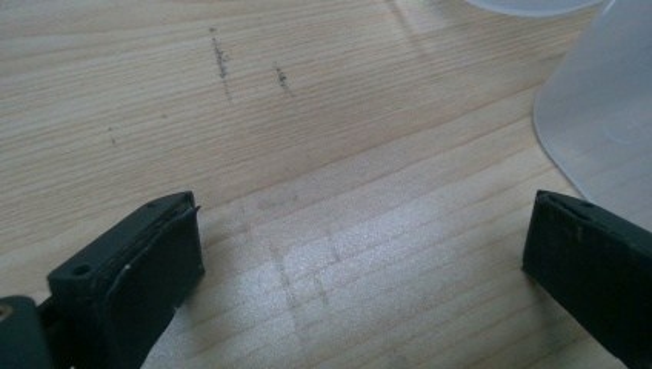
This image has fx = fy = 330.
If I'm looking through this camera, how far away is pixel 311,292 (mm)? Approx. 93 mm
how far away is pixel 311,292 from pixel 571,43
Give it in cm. Approx. 15 cm
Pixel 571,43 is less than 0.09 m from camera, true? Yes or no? No
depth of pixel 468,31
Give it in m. Approx. 0.14 m
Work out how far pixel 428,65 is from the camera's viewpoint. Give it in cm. Approx. 13 cm
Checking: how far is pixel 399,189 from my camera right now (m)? Approx. 0.11 m
